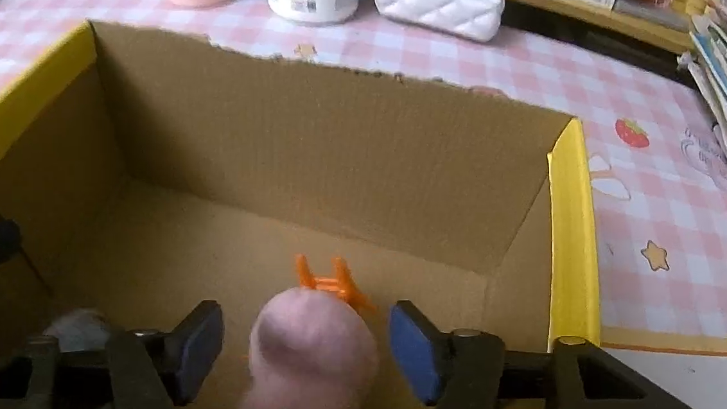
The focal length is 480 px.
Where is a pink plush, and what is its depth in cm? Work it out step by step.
Position in the image: (311, 348)
Opposite edges: (249, 358), (369, 388)
Size in pixels = sqrt((369 - 249)^2 + (388 - 358)^2) = 124 px
True size: about 5.0 cm
Depth = focal length * true size / size in pixels = 480 * 5.0 / 124 = 19.4 cm
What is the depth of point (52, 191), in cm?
23.3
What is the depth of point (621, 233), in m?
0.290
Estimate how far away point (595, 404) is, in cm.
6.0
